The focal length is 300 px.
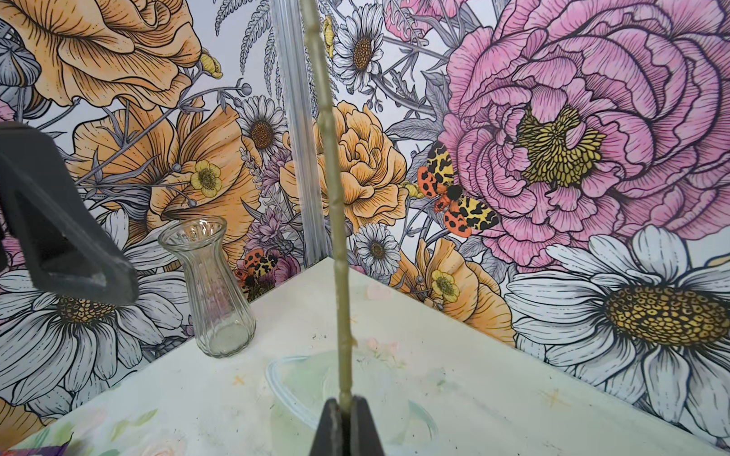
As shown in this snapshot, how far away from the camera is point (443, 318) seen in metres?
0.572

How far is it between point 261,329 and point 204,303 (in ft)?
0.452

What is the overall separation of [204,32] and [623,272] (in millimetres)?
700

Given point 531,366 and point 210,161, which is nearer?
point 531,366

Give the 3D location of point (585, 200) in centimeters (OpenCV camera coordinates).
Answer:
(27.4, -3.0, 40.0)

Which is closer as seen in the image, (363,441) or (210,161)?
(363,441)

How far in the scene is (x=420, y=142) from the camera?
0.527 meters

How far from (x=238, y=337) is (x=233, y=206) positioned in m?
0.252

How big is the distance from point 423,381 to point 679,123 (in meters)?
0.408

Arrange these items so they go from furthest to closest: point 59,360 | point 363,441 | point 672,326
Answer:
point 59,360
point 672,326
point 363,441

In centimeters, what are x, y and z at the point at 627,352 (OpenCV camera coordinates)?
(34.8, 15.5, 42.0)

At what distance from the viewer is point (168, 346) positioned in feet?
1.898

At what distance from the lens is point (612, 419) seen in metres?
0.403

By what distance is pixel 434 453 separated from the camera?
0.370 meters

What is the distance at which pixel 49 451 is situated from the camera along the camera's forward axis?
35.8cm

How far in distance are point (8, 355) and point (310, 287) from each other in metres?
0.482

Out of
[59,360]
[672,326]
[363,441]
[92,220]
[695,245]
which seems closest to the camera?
[363,441]

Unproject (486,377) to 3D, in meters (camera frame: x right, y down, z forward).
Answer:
(0.181, 0.212, 0.460)

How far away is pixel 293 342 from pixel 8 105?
496mm

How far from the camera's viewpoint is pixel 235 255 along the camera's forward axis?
0.650 m

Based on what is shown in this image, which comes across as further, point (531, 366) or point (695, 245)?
point (531, 366)

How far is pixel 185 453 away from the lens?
0.371m

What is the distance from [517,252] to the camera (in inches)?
18.79
